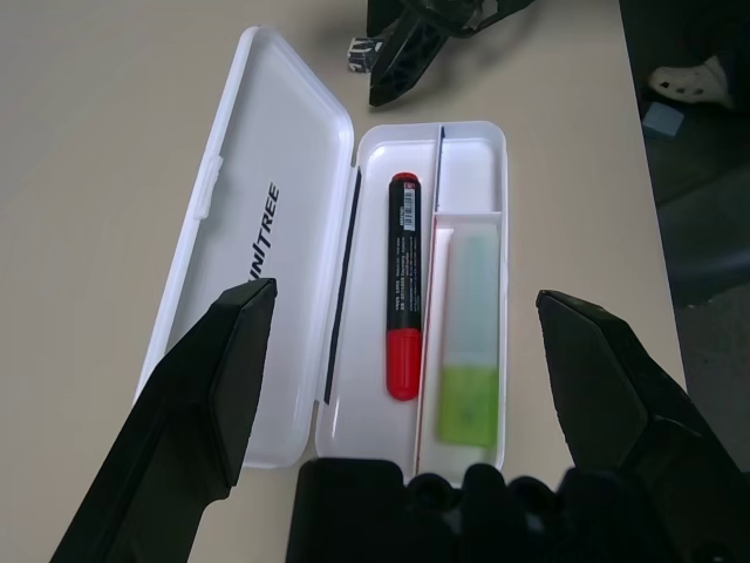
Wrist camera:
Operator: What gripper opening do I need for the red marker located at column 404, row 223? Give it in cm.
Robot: About 1.6 cm.
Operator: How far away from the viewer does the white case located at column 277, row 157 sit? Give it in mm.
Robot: 231 mm or so.
